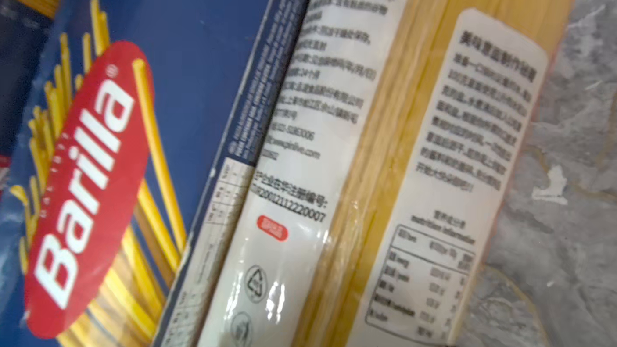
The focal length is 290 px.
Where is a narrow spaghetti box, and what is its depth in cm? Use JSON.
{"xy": [164, 60], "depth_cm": 8.3}
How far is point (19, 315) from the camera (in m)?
0.088
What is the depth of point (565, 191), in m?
0.108
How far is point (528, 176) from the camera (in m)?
0.109
